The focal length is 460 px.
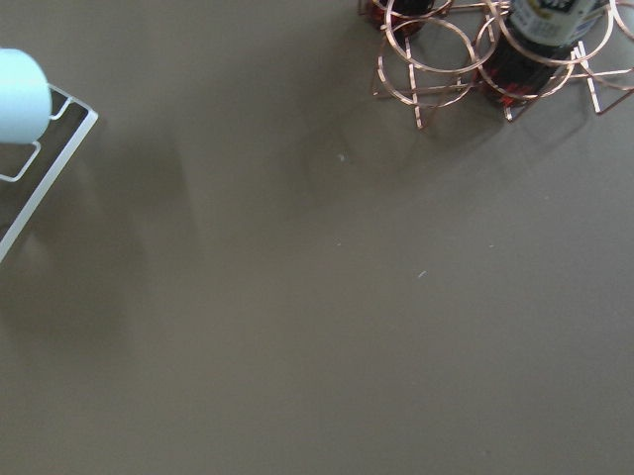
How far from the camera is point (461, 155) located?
0.46m

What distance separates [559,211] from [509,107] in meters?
0.12

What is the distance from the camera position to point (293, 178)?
448 mm

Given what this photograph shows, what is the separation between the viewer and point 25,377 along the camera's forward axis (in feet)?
1.34

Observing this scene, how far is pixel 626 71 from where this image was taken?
481 mm

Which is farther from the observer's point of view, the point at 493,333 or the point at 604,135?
the point at 604,135

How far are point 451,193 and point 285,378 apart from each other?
0.24 meters

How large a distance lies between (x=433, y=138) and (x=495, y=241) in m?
0.12

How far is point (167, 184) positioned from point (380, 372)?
267mm

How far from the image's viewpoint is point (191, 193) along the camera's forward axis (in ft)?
1.45

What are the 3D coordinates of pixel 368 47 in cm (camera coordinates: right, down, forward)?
(5.2, -19.9, 47.7)

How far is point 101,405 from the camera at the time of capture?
405mm

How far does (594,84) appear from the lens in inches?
18.87

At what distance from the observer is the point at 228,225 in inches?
17.24

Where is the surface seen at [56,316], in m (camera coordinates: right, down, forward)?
(-0.236, 0.069, 0.418)

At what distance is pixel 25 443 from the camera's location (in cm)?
39.7

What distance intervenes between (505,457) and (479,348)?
9.6 centimetres

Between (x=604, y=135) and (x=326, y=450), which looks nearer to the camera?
(x=326, y=450)

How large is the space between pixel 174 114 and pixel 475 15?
13.00 inches

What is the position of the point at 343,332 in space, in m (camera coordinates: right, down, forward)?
(0.024, 0.085, 0.423)
